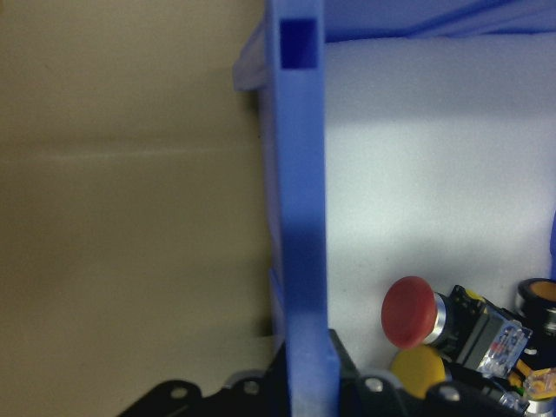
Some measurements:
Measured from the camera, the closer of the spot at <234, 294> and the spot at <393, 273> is the spot at <393, 273>.
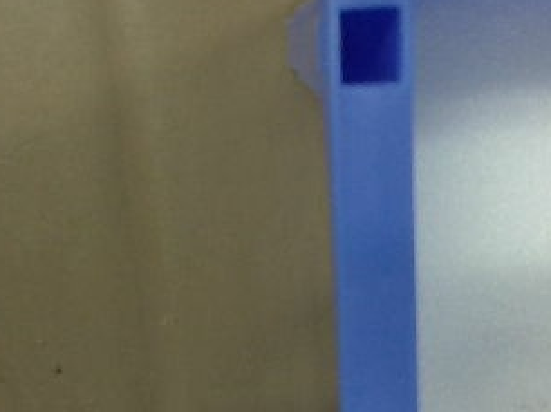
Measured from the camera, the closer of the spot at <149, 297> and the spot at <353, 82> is the spot at <353, 82>.
